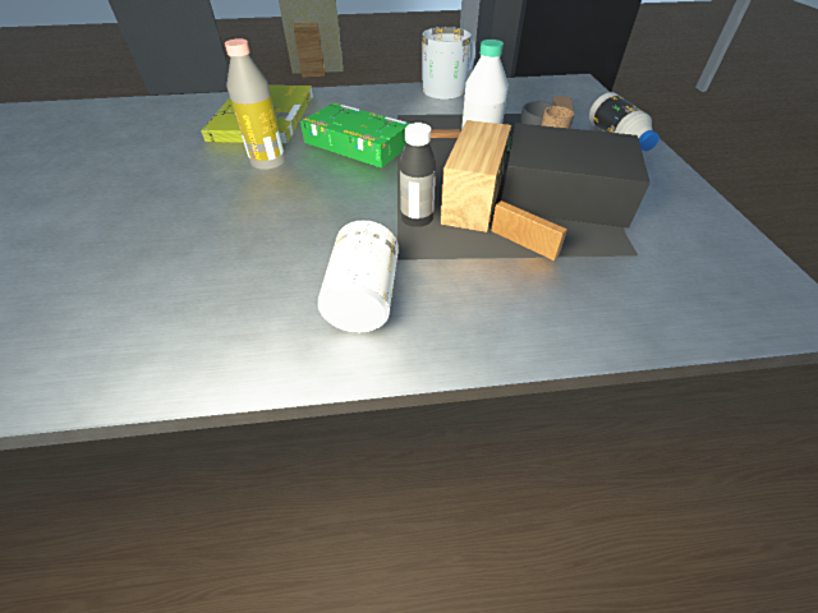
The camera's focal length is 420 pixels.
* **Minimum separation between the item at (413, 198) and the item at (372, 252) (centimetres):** 8.5cm
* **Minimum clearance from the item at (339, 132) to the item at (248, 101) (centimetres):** 4.8cm
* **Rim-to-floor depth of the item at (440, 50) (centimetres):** 9.8cm
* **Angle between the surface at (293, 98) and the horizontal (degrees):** 0°
